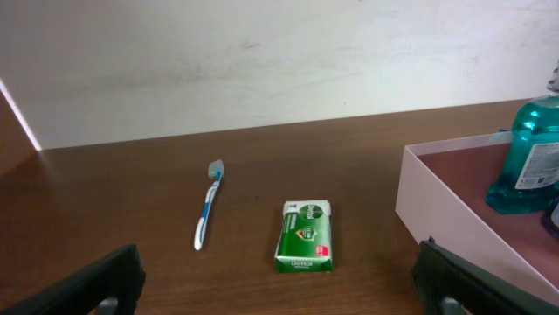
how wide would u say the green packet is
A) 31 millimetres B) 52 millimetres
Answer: B
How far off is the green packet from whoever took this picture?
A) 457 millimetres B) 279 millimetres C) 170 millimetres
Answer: B
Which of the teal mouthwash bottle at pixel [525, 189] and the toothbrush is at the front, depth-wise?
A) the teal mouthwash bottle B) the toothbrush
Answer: A
